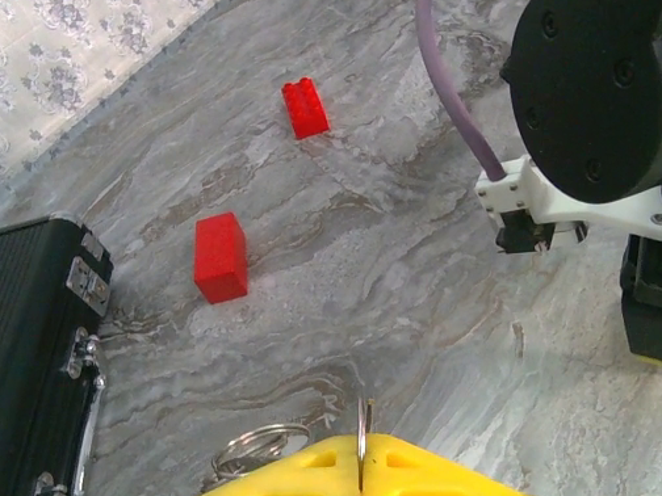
Along the camera's viewing axis, pixel (540, 425) is 26.6 cm out.
Pixel (298, 278) and pixel (183, 36) differ in depth, and the closer of them is pixel (298, 278).
Pixel (149, 473) sits 30.1 cm from the camera.
Between pixel (57, 159) and pixel (364, 482), the one lying at greater depth is pixel (57, 159).
